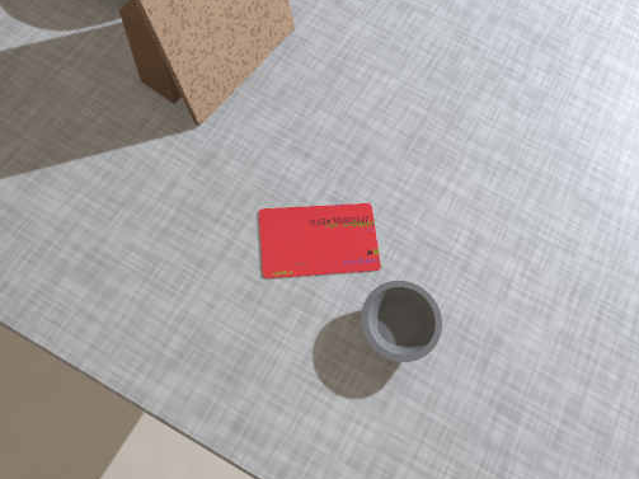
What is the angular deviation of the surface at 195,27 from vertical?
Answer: 17°
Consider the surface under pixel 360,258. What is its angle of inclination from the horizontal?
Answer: 0°
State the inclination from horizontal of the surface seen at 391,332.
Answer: 0°
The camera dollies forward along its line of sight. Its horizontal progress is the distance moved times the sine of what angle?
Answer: 22°
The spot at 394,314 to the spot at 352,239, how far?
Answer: 0.06 m
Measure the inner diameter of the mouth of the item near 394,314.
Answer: 0.05 m
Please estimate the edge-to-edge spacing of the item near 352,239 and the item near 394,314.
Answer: 0.02 m
